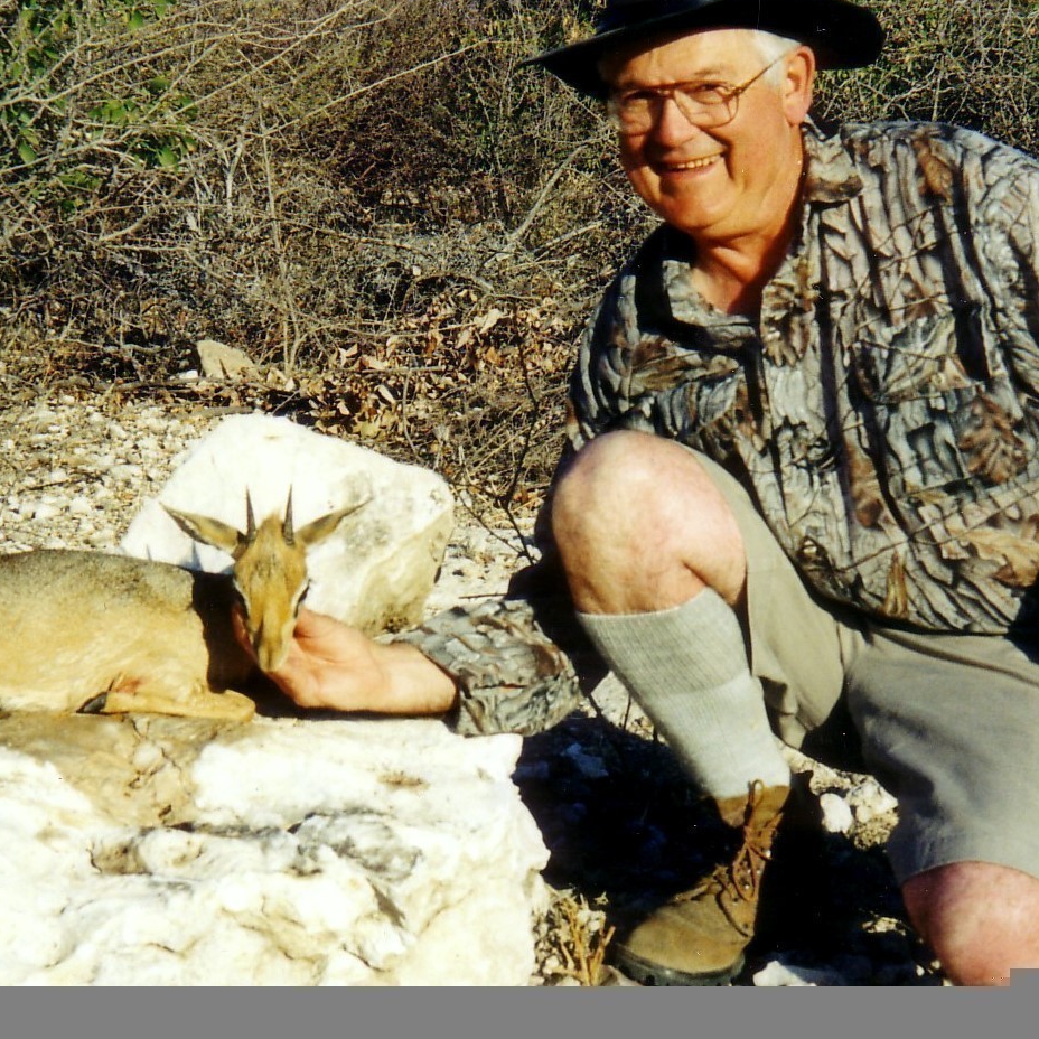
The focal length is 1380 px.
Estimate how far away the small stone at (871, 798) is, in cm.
432.8
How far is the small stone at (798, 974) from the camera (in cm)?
323.8
